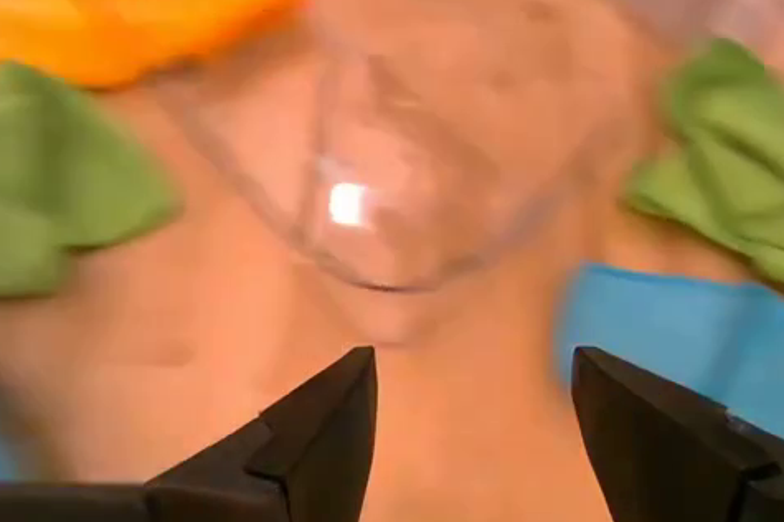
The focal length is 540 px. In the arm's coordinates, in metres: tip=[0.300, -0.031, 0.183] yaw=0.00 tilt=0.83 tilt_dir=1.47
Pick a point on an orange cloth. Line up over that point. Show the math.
Orange cloth: at (96, 33)
Going straight down, the gripper lands at: (404, 493)
Offset right in the image ~ -0.216 m
Offset up in the image ~ 0.281 m
Image right, in the arm's axes = (cos(yaw), sin(yaw)) = (cos(0.00), sin(0.00)) = (1.000, 0.000)
Image up, in the arm's axes = (-sin(yaw), cos(yaw)) = (0.000, 1.000)
Move = offset right * image right + offset up * image up = -0.216 * (1.000, 0.000) + 0.281 * (0.000, 1.000) = (-0.216, 0.281) m
New position = tip + move = (0.300, -0.031) + (-0.216, 0.281) = (0.084, 0.250) m
Length of the move = sqrt((-0.216)**2 + 0.281**2) = 0.354 m
Lined up already (within 0.02 m)? 0.354 >= 0.02, so no
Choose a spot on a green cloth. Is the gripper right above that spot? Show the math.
Green cloth: at (30, 184)
Going straight down, the gripper lands at: (404, 493)
Offset right in the image ~ -0.218 m
Offset up in the image ~ 0.157 m
Image right, in the arm's axes = (cos(yaw), sin(yaw)) = (cos(0.00), sin(0.00)) = (1.000, 0.000)
Image up, in the arm's axes = (-sin(yaw), cos(yaw)) = (0.000, 1.000)
Move = offset right * image right + offset up * image up = -0.218 * (1.000, 0.000) + 0.157 * (0.000, 1.000) = (-0.218, 0.157) m
New position = tip + move = (0.300, -0.031) + (-0.218, 0.157) = (0.082, 0.126) m
Length of the move = sqrt((-0.218)**2 + 0.157**2) = 0.269 m
Lined up (within 0.02 m)? 0.269 >= 0.02, so no
